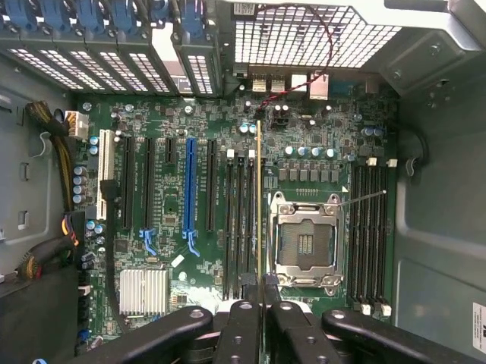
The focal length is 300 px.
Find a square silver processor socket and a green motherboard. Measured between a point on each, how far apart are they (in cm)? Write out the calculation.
Square silver processor socket: at (304, 243), depth ≈ 29.9 cm
Green motherboard: at (189, 114), depth ≈ 29.8 cm
Gap in the image plane ≈ 17.3 cm
Depth gap = 29.9 - 29.8 = 0.1 cm
Distance = sqrt(gap in the image plane^2 + depth gap^2) = sqrt(17.3^2 + 0.1^2) = 17.3 cm
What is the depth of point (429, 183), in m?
0.262
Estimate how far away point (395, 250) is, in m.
0.302
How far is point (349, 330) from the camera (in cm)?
9.3
